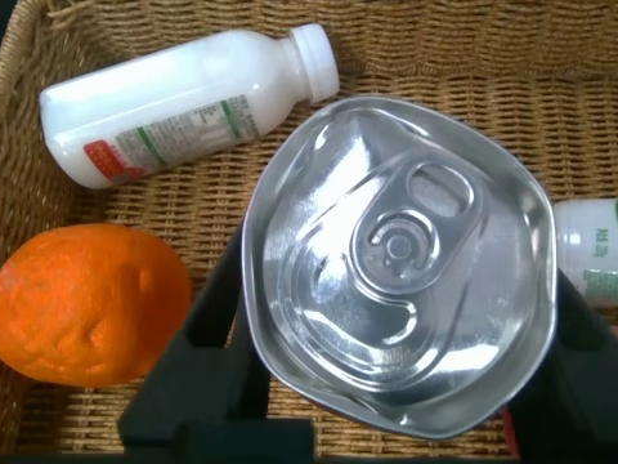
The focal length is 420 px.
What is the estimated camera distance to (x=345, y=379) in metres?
0.082

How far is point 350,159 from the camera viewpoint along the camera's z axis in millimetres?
93

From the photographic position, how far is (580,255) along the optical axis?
17.7 centimetres

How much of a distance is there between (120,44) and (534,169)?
0.261 metres

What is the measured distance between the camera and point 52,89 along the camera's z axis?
8.73 inches

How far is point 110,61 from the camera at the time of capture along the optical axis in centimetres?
27.3

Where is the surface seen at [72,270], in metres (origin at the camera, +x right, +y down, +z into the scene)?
(-0.091, 0.015, 0.170)

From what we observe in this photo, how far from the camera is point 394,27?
239mm

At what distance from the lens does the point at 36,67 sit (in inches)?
9.06

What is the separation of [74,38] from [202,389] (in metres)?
0.244

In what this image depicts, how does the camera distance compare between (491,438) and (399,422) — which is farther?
(491,438)

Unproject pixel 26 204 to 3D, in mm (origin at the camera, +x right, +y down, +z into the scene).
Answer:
(-140, -14, 222)

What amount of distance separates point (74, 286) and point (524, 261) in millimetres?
159

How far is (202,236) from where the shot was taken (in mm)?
247

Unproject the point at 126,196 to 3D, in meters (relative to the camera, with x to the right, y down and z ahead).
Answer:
(-0.107, -0.021, 0.259)

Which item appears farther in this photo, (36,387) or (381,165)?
(36,387)

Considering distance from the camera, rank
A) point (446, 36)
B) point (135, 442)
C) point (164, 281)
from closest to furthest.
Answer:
1. point (135, 442)
2. point (164, 281)
3. point (446, 36)

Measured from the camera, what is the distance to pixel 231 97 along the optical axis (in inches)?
8.54

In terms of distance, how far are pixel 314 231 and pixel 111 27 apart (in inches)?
9.03

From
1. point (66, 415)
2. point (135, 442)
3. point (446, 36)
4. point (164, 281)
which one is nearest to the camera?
point (135, 442)

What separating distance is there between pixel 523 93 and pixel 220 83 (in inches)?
7.42

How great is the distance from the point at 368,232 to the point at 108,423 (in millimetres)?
197
